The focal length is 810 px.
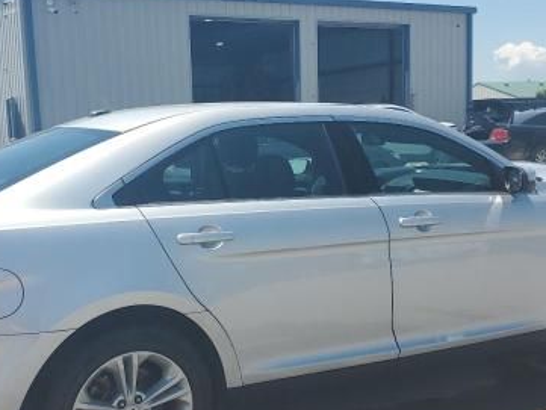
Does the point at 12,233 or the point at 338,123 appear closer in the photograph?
the point at 12,233

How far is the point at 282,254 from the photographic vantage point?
348 cm

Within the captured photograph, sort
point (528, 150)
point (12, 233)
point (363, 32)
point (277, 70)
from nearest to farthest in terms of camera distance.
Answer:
point (12, 233) → point (528, 150) → point (363, 32) → point (277, 70)

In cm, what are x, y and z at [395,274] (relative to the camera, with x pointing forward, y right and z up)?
(382, 57, -33)

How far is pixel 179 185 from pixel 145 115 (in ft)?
1.69

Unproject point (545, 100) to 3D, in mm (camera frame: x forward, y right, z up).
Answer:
(29842, 9746, 3733)

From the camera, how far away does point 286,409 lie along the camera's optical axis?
4303mm

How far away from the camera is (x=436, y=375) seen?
190 inches

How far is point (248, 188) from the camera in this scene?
3.60 meters

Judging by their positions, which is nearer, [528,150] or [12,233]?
[12,233]

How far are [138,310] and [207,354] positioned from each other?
16.1 inches

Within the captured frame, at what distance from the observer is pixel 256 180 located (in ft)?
11.9

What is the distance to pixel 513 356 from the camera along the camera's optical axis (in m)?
5.15

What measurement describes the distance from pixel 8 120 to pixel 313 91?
7.22 metres

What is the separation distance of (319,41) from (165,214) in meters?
23.5

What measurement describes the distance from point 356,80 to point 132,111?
75.1 ft

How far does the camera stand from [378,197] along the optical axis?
390cm

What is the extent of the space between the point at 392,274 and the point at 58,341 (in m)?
1.62

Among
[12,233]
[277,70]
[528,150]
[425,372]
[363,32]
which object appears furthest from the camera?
[277,70]

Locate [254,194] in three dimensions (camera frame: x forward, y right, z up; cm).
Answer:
(360, -8, 5)

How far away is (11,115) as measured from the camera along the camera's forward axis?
16014 millimetres

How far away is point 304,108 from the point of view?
3990 millimetres
